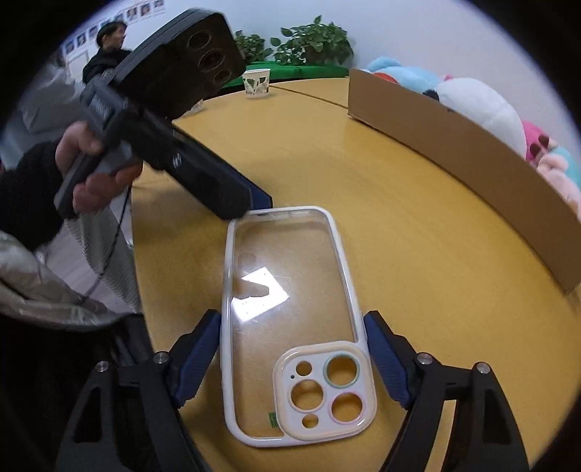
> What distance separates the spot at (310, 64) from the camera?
1.004 m
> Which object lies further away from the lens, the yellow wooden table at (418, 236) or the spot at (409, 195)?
the spot at (409, 195)
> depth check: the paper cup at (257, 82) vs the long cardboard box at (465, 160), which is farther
the paper cup
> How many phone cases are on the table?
Just one.
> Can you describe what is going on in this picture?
A clear phone case with a white edge is on a yellowish table, between the two dark jaws of a gripper. Another black hand-held gripper, held by a person's hand, reaches in from the left and touches the top of the case. Behind them are a long cardboard box of plush toys, a cup, some green leaves and a person in dark clothes.
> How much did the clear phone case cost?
The photo doesn't show what the case cost.
